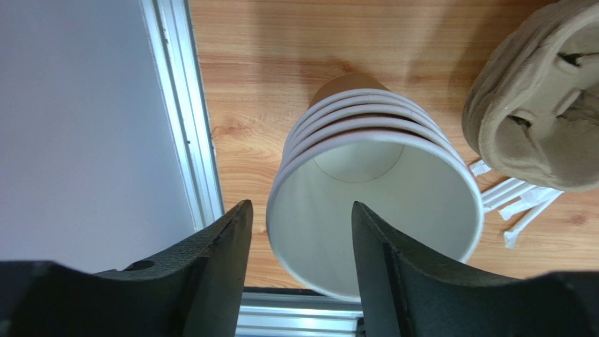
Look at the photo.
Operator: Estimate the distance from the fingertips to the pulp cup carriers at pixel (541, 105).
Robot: ~7.5 inches
